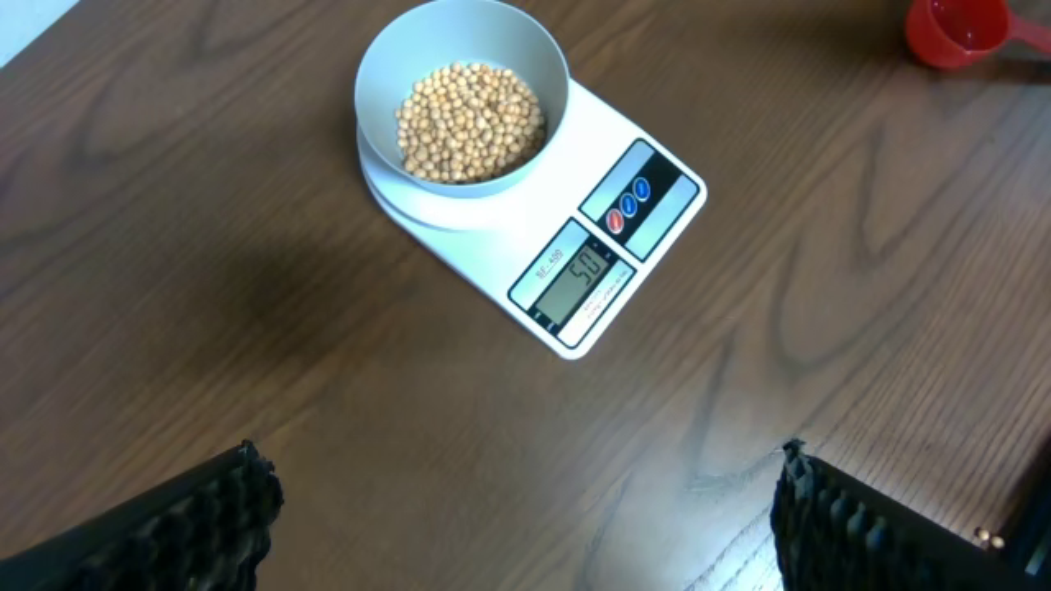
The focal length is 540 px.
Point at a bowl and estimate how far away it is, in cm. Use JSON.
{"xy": [465, 32], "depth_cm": 32.5}
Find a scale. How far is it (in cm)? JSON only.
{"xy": [555, 243], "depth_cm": 34.2}
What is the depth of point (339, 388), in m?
0.342
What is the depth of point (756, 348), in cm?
35.0
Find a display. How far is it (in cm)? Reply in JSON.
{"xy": [578, 278], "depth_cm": 34.0}
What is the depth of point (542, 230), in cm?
34.2
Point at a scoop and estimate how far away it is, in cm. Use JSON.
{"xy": [958, 30], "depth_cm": 39.8}
